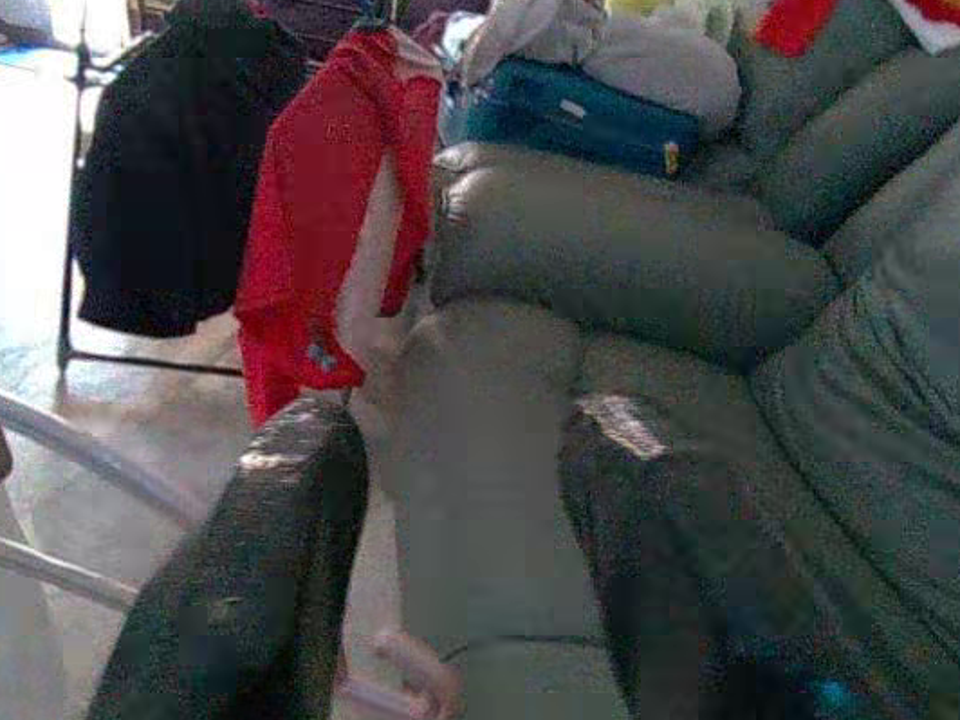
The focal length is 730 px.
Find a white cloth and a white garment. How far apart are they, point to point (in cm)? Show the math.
White cloth: pixel (937, 36), depth ≈ 98.3 cm
White garment: pixel (583, 36), depth ≈ 108.2 cm
Difference in the image plane ≈ 45.7 cm
Depth difference = 108.2 - 98.3 = 9.9 cm
Straight-line distance = √(difference in the image plane² + depth difference²) = √(45.7² + 9.9²) = 46.8 cm
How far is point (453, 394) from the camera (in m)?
0.803
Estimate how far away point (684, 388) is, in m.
0.909
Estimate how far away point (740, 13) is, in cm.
121.7
